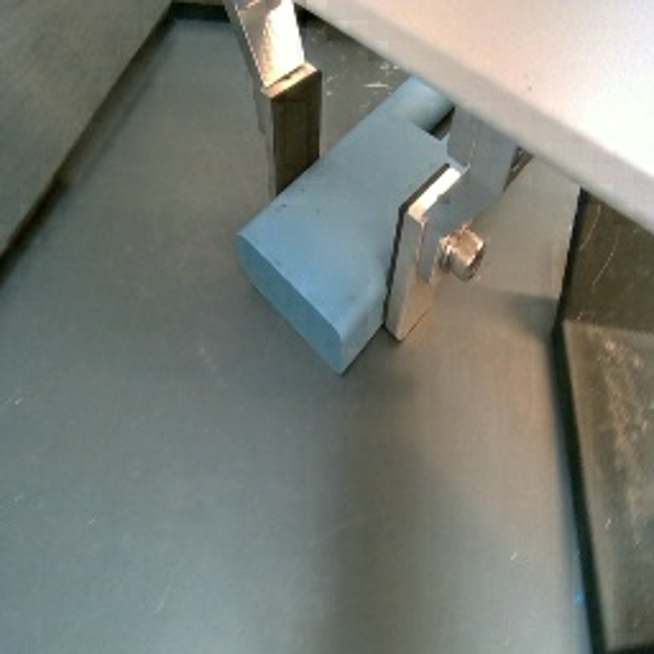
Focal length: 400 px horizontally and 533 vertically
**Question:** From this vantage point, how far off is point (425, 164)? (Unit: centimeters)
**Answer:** 16.1 cm.

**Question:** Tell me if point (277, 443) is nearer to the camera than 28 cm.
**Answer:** Yes

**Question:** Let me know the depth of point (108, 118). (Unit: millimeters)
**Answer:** It's roughly 202 mm from the lens.

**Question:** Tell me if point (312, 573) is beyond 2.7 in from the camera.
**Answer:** Yes

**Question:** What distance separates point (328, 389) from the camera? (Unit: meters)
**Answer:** 0.130 m, roughly.

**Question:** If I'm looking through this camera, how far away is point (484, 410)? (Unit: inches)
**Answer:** The camera is 4.9 in from point (484, 410).

